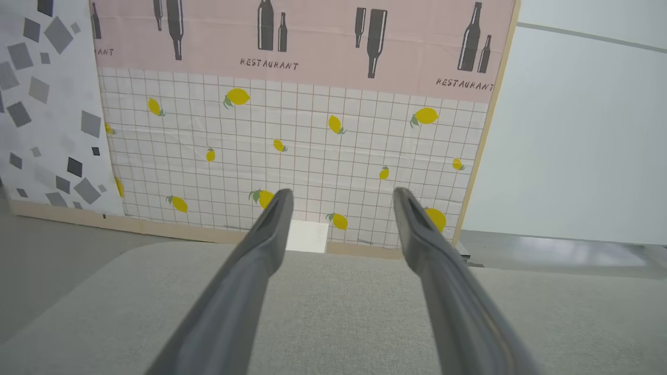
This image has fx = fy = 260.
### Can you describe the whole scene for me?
Two dark gripper fingers reach over a plain grey surface. Behind it stands a backdrop with a pink band of bottle drawings above a white grid pattern with yellow lemons. A white sheet with grey and black squares is on the left, and a plain pale panel is on the right.

### How much distance separates the camera from the point at pixel (572,130)?
~955 mm

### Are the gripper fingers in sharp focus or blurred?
They are blurred.

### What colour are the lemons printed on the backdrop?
Yellow

